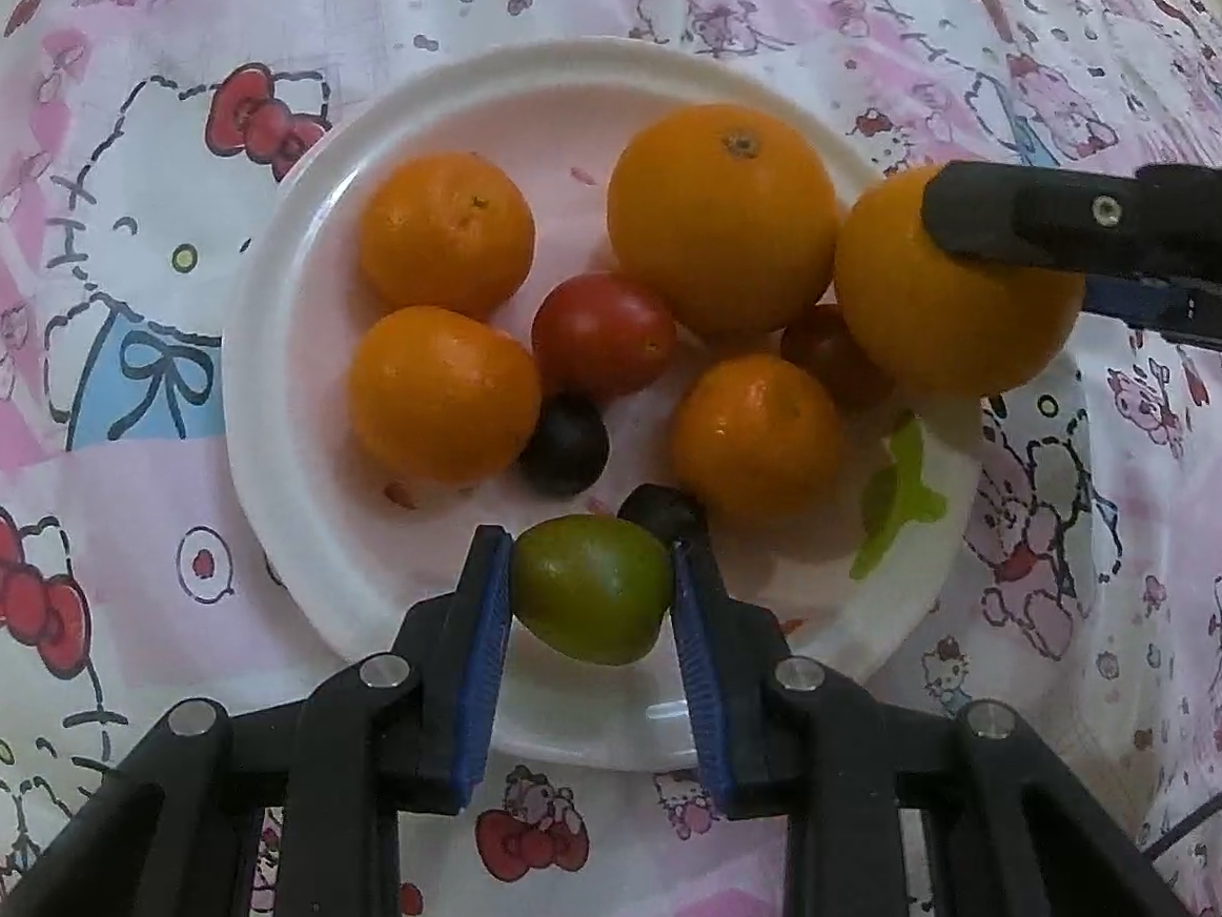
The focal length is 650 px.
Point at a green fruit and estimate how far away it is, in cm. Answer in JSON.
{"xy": [587, 577], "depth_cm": 11.3}
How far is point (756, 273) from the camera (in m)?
0.144
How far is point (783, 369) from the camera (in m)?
0.145
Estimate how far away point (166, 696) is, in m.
0.117
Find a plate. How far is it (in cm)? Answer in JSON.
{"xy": [360, 545], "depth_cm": 13.5}
